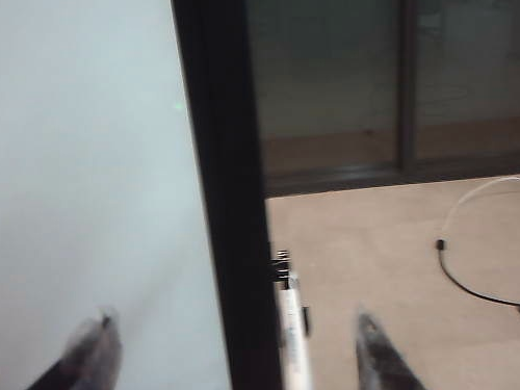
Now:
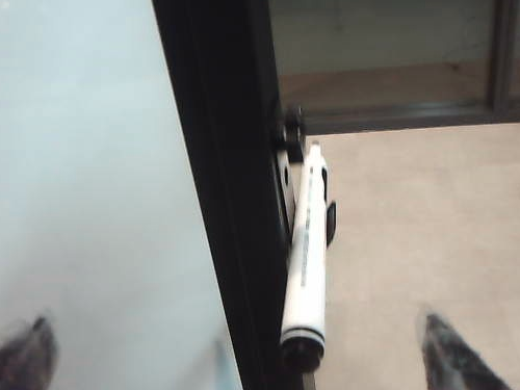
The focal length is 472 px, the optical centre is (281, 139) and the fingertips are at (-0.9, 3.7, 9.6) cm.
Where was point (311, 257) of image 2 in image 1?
[299, 351]
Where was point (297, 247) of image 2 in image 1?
[287, 344]
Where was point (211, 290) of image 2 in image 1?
[219, 376]
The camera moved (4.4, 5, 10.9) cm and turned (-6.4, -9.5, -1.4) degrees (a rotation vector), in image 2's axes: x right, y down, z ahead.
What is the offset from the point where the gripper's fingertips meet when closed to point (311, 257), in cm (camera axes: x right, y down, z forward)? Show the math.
Match in image 1: (299, 351)
Lens distortion: small
With the camera's turn undone = (299, 351) rotated by (6.4, 9.5, 1.4) degrees = (372, 295)
Disparity in x = 372 - 311 = 61 px
Pixels from centre = 372 - 281 = 91 px
Depth = (focal length * move right - pixels from centre * move ahead) / disparity = (472 * 4.4 - 91 * 10.9) / 61 = (2076.8 - 991.9) / 61 = 1084.9 / 61 = 17.8 cm
Right of the camera = (x - centre x) * depth / focal length = (311 - 281) * 17.8 / 472 = 1.1 cm
Down from the camera = (y - centre y) * depth / focal length = (257 - 139) * 17.8 / 472 = 4.5 cm
Offset = (right, down, depth) - fingertips = (1.1, 4.5, 17.8) - (-0.9, 3.7, 9.6) = (2.0, 0.8, 8.2) cm
Between the fingers? no
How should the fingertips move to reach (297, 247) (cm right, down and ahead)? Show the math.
Match in image 1: (287, 344)
Lens distortion: small
With the camera's turn undone = (287, 344) rotated by (6.4, 9.5, 1.4) degrees = (360, 287)
Disparity in x = 360 - 297 = 63 px
Pixels from centre = 360 - 281 = 79 px
Depth = (focal length * move right - pixels from centre * move ahead) / disparity = (472 * 4.4 - 79 * 10.9) / 63 = (2076.8 - 861.1) / 63 = 1215.7 / 63 = 19.3 cm
Right of the camera = (x - centre x) * depth / focal length = (297 - 281) * 19.3 / 472 = 0.7 cm
Down from the camera = (y - centre y) * depth / focal length = (247 - 139) * 19.3 / 472 = 4.4 cm
Offset = (right, down, depth) - fingertips = (0.7, 4.4, 19.3) - (-0.9, 3.7, 9.6) = (1.6, 0.7, 9.7) cm
Between the fingers? no
